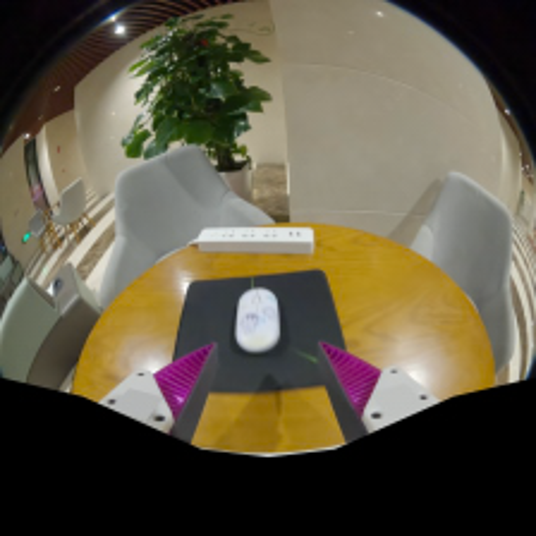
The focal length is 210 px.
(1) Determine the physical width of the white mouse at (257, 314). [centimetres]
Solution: 5.5 centimetres.
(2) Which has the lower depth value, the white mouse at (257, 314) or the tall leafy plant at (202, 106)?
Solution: The white mouse.
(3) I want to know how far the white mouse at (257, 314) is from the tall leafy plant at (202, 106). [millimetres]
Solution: 1312 millimetres.
